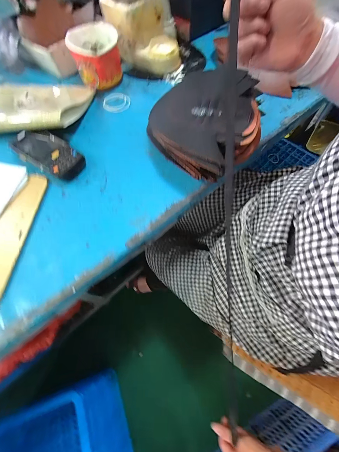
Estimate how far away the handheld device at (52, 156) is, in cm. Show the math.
Edge pixels: (17, 134), (80, 172)
Actual span ≈ 14.5 cm
Span in the image = √((80 - 17)² + (172 - 134)²) = 74 px
Focal length ≈ 200 px
Distance = focal length · actual span / span in the image = 200 · 14.5 / 74 = 39.2 cm
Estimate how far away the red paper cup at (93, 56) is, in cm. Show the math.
Edge pixels: (100, 20), (101, 90)
Actual span ≈ 16.7 cm
Span in the image = √((101 - 100)² + (90 - 20)²) = 70 px
Distance = focal length · actual span / span in the image = 200 · 16.7 / 70 = 47.7 cm
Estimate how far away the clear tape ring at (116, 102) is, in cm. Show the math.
Edge pixels: (102, 103), (130, 103)
Actual span ≈ 6.6 cm
Span in the image = 130 - 102 = 28 px
Distance = focal length · actual span / span in the image = 200 · 6.6 / 28 = 47.1 cm
